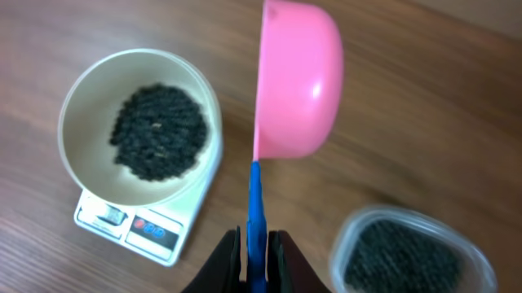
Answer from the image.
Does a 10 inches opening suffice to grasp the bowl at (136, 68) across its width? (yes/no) Yes
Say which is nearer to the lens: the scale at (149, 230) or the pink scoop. The pink scoop
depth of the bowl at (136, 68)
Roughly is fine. 12 inches
